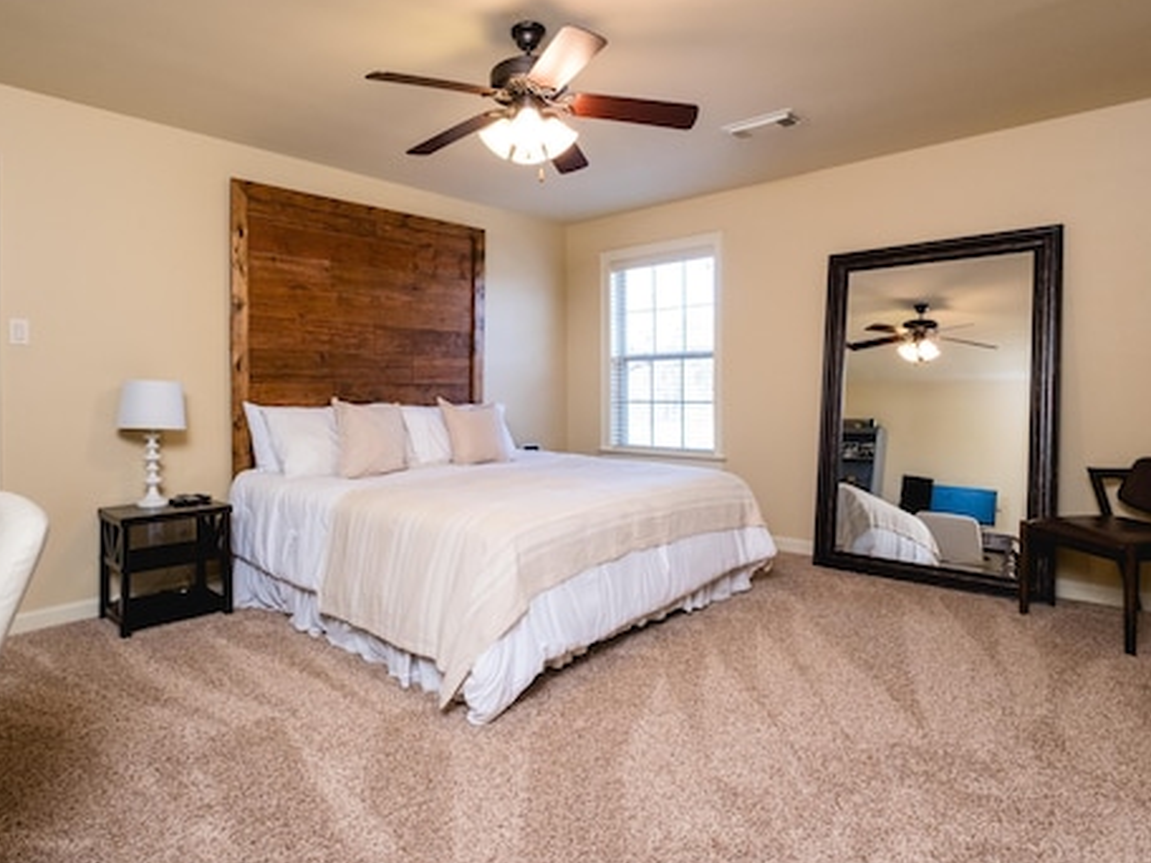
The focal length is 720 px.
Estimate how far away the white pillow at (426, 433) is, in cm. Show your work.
Opposite edges: (422, 406), (432, 465)
Real size ≈ 35.6 cm
Size in pixels = √((432 - 422)² + (465 - 406)²) = 60 px
Depth = focal length · real size / size in pixels = 720 · 35.6 / 60 = 427.2 cm
